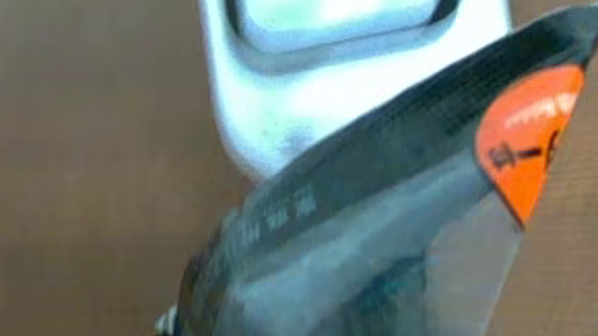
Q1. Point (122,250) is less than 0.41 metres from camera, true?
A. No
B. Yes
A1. B

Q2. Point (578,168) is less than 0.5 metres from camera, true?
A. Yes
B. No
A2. A

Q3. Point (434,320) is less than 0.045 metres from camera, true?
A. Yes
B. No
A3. B

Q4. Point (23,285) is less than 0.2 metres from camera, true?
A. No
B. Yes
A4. A

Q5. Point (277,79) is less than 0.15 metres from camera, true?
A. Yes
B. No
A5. B

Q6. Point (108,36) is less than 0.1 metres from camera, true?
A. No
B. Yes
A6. A

